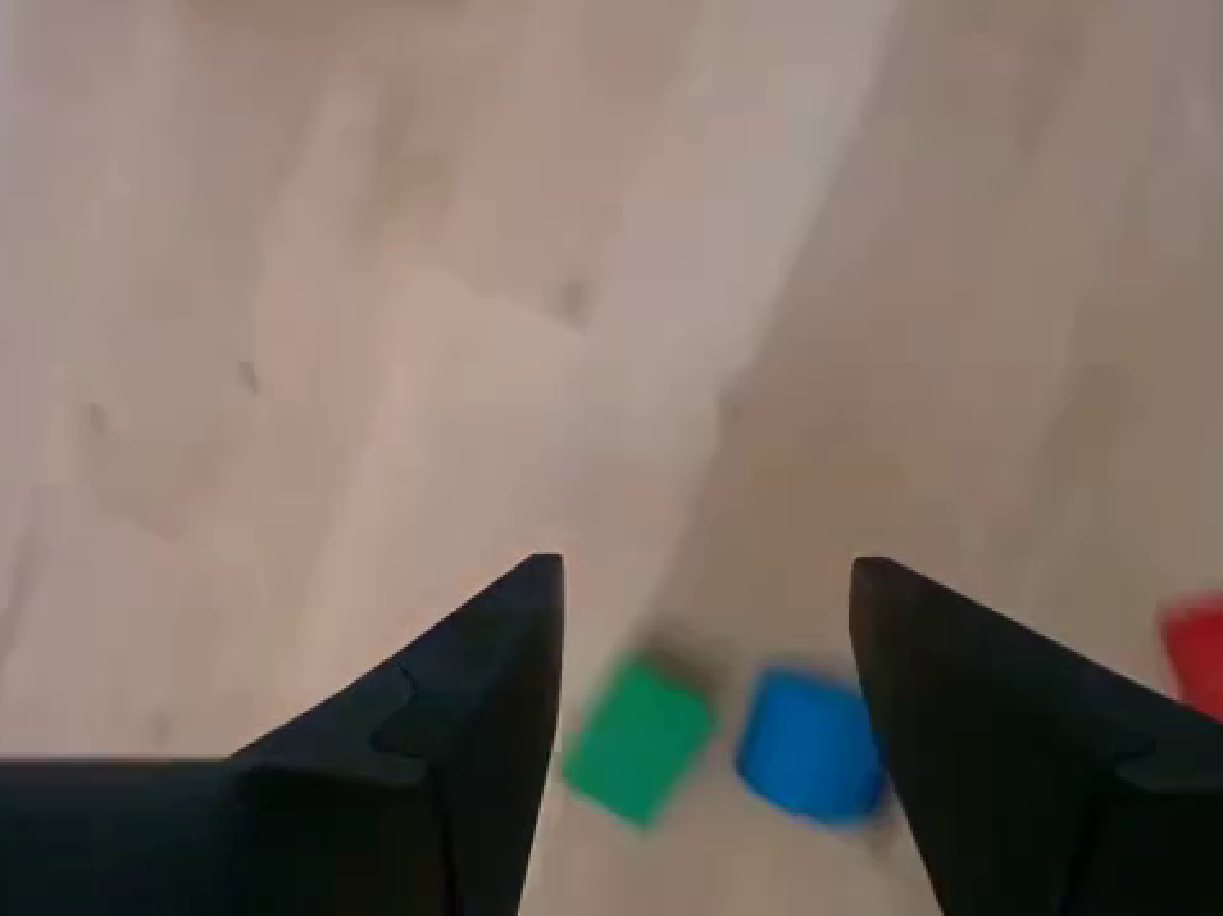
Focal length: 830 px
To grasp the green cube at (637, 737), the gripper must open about 2.8 centimeters.
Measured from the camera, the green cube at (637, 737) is 21.1 centimeters away.
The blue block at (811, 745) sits 20.6 centimeters from the camera.
